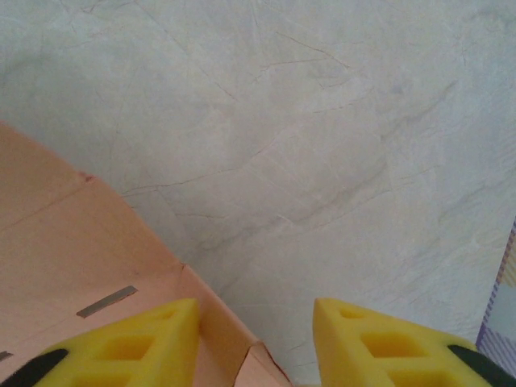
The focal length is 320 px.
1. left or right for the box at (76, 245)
Left.
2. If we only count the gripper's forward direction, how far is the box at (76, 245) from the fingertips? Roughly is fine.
Approximately 0.04 metres.
